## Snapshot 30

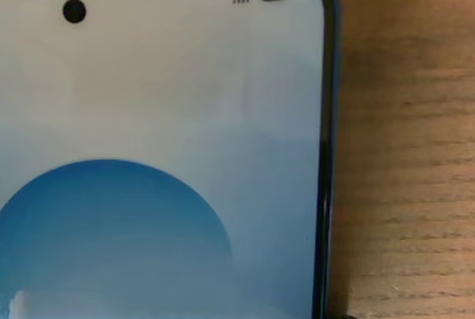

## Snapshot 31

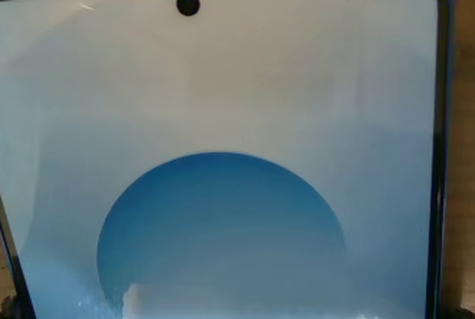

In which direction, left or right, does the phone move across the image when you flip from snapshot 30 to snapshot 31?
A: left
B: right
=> B
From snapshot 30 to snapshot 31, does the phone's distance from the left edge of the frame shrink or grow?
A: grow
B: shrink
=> A
